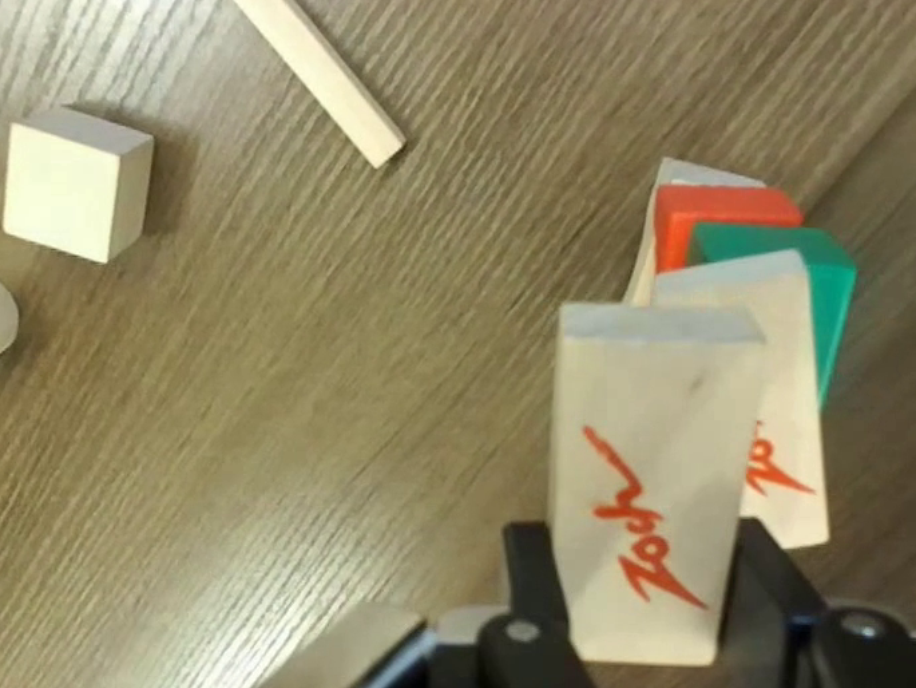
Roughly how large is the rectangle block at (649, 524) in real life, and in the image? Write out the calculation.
Physical size ≈ 6.1 cm
Edge pixels: (642, 665), (662, 308)
Size in pixels = √((662 − 642)² + (665 − 308)²) = 358 px
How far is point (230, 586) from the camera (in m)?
0.355
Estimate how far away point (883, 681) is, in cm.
11.1
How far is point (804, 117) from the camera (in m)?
0.264
